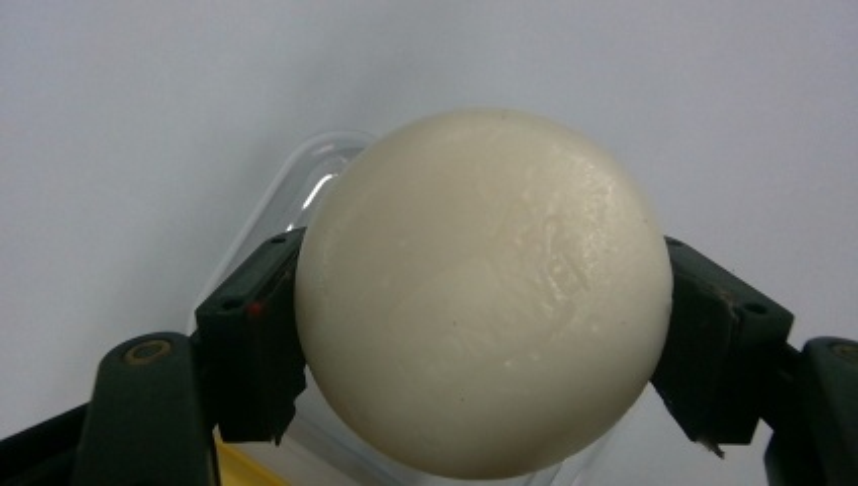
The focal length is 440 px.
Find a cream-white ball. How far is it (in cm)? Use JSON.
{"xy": [486, 280], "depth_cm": 6.7}
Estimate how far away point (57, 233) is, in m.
0.165
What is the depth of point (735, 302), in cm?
6.8
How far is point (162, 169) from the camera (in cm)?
16.3
